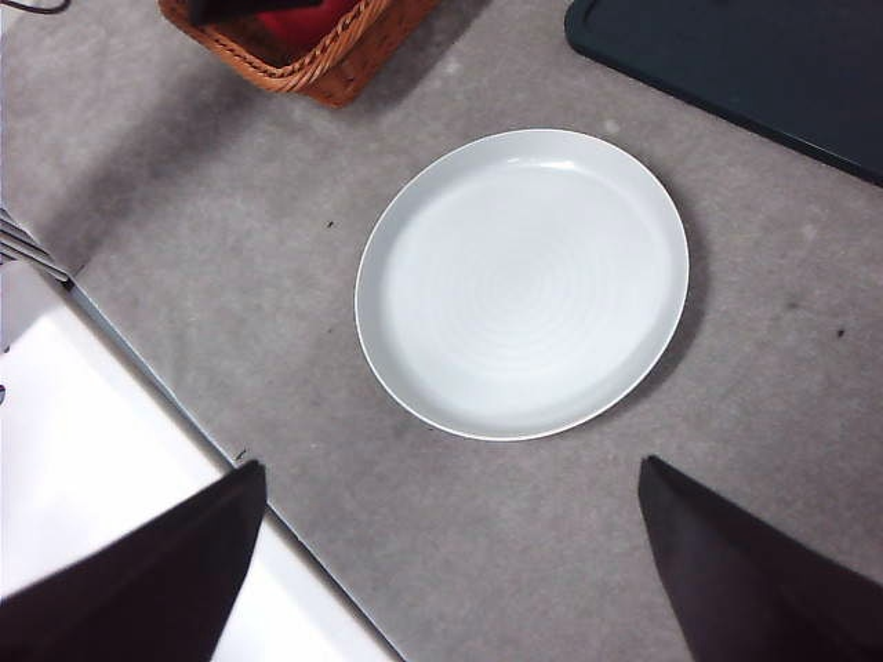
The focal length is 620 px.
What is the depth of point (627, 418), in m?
0.314
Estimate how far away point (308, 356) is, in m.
0.388
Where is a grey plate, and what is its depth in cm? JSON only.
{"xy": [524, 283], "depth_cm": 35.4}
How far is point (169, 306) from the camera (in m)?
0.439
